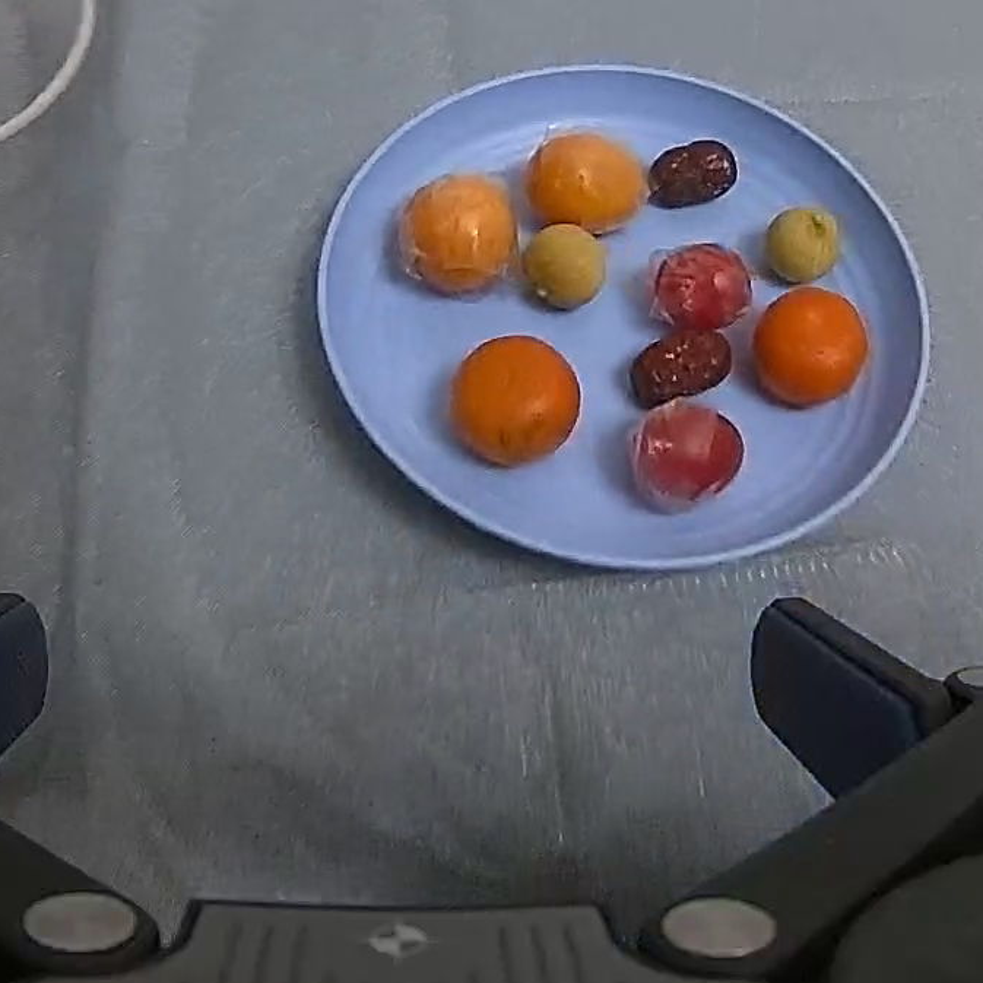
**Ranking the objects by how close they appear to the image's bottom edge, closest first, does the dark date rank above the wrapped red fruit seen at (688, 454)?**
no

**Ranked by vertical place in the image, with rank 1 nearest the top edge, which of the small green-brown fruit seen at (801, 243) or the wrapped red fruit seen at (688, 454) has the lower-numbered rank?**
the small green-brown fruit

